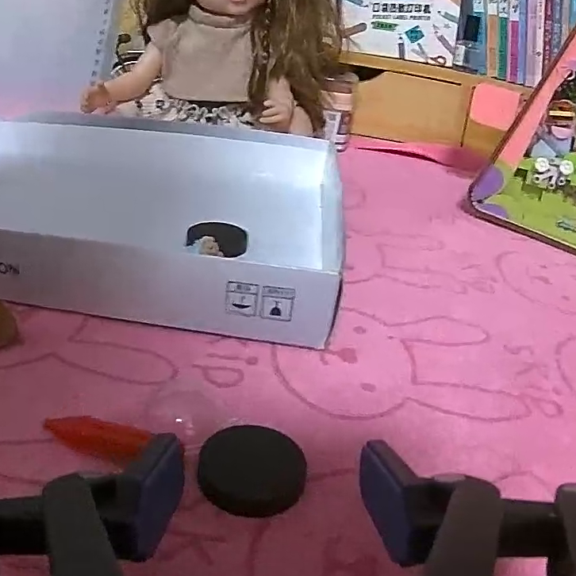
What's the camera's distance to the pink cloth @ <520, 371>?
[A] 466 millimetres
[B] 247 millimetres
B
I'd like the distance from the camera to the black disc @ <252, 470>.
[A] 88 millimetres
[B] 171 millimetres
B
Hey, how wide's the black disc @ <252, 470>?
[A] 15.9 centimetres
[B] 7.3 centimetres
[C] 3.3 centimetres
C
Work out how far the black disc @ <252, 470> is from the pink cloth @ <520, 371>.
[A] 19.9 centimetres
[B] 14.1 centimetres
B
